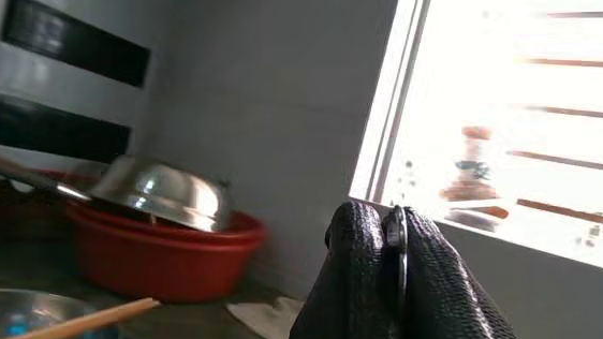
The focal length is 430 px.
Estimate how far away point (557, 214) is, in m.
0.738
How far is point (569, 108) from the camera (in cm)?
77.8
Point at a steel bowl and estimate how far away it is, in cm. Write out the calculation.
Pixel: (149, 186)
Edge pixels: (106, 173), (231, 211)
Span in pixels = √((231 - 106)² + (211 - 173)²) = 131 px
True span ≈ 17.8 cm
Depth = focal length · true span / span in pixels = 430 · 17.8 / 131 = 58.4 cm
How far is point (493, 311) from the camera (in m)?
0.065
